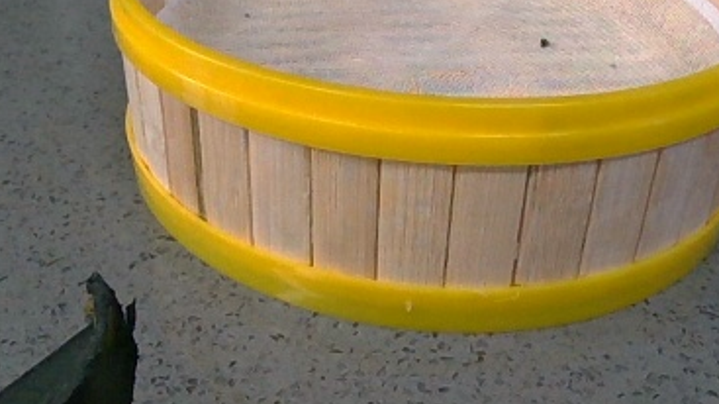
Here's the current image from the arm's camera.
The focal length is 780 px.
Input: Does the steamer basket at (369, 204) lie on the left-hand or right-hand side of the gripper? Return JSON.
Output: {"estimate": "left"}
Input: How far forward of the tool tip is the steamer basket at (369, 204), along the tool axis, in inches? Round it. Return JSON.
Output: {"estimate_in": 3}
